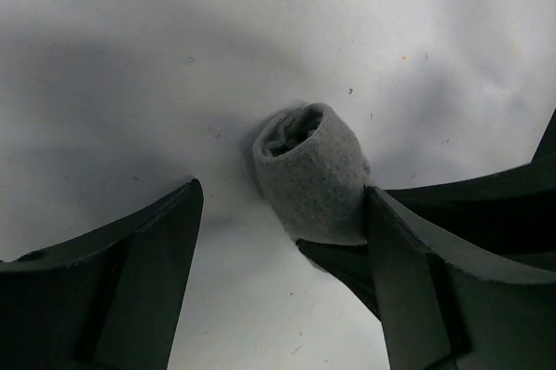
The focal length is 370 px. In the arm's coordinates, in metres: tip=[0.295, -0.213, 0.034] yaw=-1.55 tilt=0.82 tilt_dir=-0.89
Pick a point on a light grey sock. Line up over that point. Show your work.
Light grey sock: pixel (313, 170)
Where the gripper would land: (282, 192)
Gap right in the picture ≈ 0.001 m
Gap up in the picture ≈ 0.016 m
Picture right, in the arm's axes = (cos(yaw), sin(yaw)) = (cos(-1.55), sin(-1.55)) = (0.021, -1.000)
Picture up, in the arm's axes = (-sin(yaw), cos(yaw)) = (1.000, 0.021)
Move = gap right × picture right + gap up × picture up = 0.001 × (0.021, -1.000) + 0.016 × (1.000, 0.021) = (0.016, -0.001) m
New position = tip + move = (0.295, -0.213) + (0.016, -0.001) = (0.311, -0.214) m
Distance to move = √(0.016² + (-0.001)²) = 0.016 m
Lined up already (within 0.02 m)? 0.016 < 0.02, so yes
